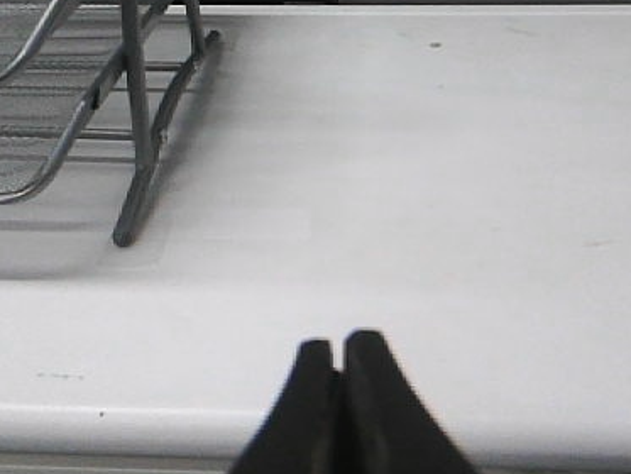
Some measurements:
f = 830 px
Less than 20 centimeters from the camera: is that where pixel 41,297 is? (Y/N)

N

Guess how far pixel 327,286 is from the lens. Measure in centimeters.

The camera is 41.5 centimeters from pixel 327,286.

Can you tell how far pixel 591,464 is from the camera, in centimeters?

33.5 centimeters from the camera.

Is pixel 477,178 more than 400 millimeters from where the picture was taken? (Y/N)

Y

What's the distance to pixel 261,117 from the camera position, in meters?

I'd estimate 0.565 meters.

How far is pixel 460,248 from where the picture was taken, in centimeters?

43.7 centimeters.

